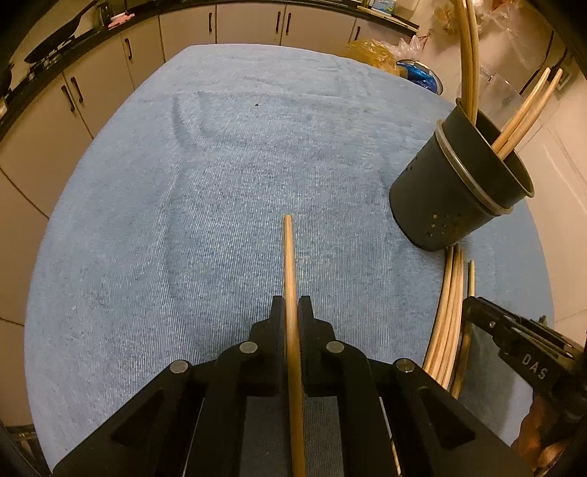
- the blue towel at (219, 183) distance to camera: 15.4 centimetres
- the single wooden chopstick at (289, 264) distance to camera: 13.2 centimetres
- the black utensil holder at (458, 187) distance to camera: 10.4 centimetres
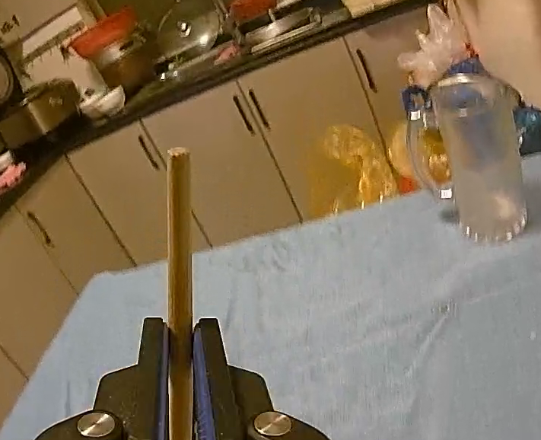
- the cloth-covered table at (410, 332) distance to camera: 40.9 centimetres
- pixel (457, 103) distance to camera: 41.0 centimetres
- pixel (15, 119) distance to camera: 153.8 centimetres
